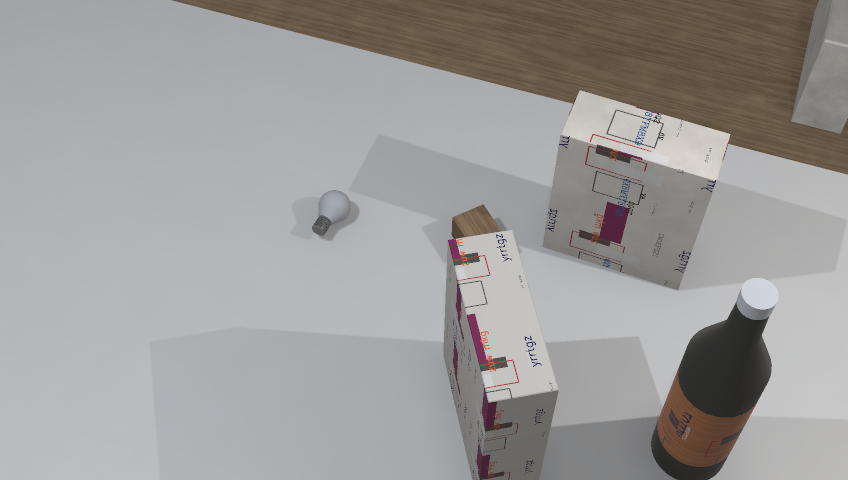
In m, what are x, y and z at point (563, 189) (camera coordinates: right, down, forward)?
(0.147, -0.053, 1.233)

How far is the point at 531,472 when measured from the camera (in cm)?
112.6

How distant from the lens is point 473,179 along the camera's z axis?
4.545ft

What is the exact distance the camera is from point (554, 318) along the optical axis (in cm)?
127.9

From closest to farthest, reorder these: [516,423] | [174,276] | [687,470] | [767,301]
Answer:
[767,301]
[516,423]
[687,470]
[174,276]

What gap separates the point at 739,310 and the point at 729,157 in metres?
0.49

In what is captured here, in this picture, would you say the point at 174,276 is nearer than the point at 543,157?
Yes

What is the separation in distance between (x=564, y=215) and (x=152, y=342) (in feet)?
1.52

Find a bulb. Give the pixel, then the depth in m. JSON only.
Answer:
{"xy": [331, 210], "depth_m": 1.322}

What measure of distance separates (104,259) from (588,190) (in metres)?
0.55

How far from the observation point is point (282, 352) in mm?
1254

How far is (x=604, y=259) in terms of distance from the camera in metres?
1.30

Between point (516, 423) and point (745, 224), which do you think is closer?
point (516, 423)

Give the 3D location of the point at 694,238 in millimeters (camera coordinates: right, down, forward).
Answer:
(281, -2, 1216)

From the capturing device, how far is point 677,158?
45.17 inches

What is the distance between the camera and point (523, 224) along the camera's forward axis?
134.9cm

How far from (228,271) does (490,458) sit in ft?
1.31

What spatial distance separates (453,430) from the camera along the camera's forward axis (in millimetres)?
1204
